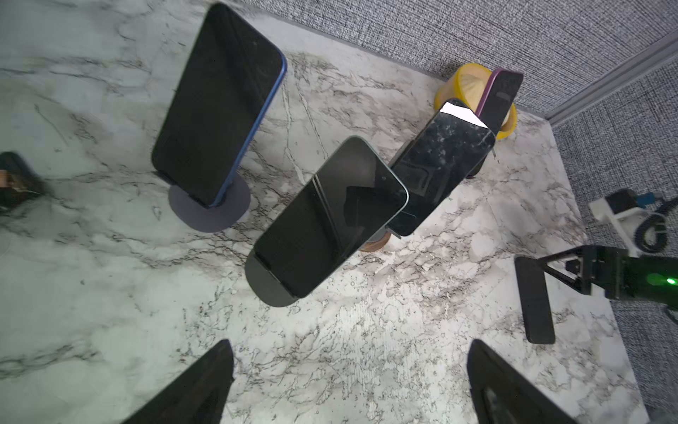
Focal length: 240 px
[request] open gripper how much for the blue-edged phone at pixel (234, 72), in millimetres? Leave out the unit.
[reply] 73
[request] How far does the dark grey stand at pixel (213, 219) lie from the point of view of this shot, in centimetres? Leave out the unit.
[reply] 27.7
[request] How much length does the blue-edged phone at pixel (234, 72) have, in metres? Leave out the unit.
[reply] 0.142
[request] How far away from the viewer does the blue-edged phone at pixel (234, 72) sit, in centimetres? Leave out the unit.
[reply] 18.7
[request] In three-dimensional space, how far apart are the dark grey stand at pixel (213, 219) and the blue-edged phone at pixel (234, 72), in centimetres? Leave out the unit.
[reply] 15.7
